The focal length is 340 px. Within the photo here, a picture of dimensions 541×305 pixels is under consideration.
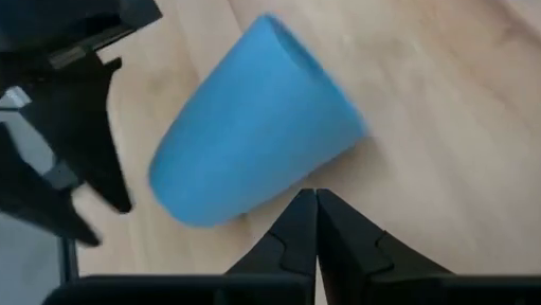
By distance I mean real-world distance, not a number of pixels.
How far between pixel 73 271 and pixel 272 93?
229 millimetres

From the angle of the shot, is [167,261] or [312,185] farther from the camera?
[167,261]

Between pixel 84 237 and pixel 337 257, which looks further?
pixel 84 237

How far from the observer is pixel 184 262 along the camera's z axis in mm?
223

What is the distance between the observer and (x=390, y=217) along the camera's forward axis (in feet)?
0.559

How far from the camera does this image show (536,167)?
5.76 inches

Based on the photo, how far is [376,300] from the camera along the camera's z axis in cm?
5.6

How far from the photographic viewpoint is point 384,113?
18.6cm

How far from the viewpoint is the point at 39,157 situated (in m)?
0.328

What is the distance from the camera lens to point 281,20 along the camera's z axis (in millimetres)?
239

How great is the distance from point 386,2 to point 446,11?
0.035 meters

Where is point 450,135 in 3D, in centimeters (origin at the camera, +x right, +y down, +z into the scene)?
(9.0, -0.9, 16.7)

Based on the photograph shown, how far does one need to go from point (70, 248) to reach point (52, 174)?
69 millimetres

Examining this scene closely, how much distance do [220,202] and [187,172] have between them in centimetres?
2.1

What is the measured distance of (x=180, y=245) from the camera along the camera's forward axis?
0.228m

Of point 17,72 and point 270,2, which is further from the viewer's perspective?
point 270,2

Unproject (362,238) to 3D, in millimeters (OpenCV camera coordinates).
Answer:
(19, 18, 72)

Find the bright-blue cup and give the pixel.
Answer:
(252, 125)
